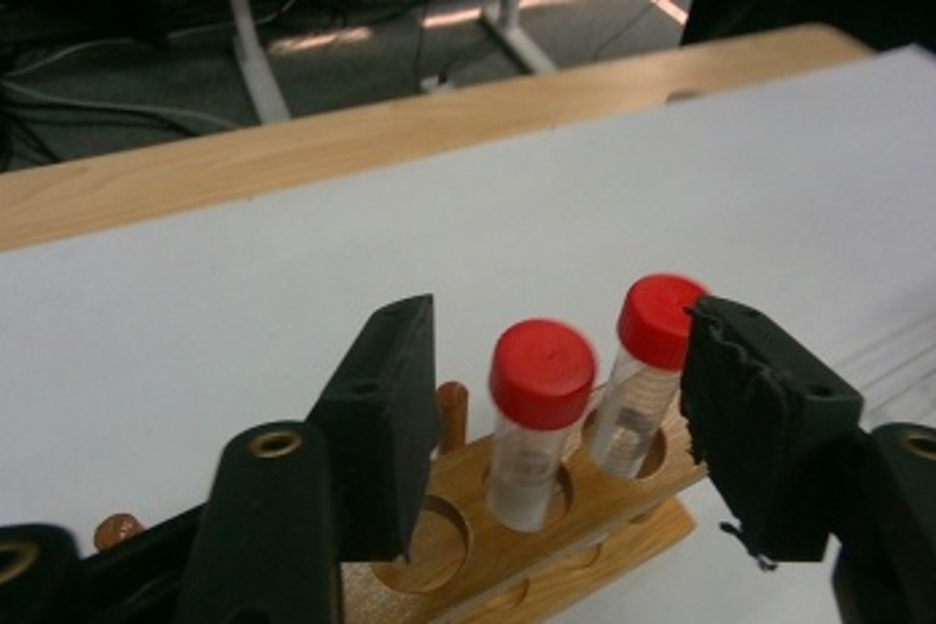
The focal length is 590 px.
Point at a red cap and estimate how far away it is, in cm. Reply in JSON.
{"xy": [541, 377], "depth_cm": 11.1}
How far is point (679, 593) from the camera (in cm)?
21.5
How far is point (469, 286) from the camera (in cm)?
30.0
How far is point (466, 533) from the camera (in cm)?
13.8
